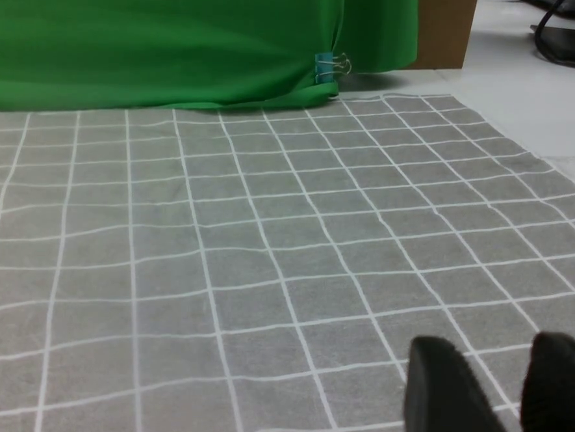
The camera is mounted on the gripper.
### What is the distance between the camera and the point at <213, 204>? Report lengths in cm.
I'd estimate 41.4cm.

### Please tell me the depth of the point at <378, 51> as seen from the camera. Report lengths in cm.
59.6cm.

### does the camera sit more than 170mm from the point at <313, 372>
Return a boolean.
True

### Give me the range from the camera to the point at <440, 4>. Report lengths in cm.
Roughly 64.9cm.

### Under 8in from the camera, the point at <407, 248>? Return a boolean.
False

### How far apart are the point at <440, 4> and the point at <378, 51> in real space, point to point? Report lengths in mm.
Approximately 112mm.

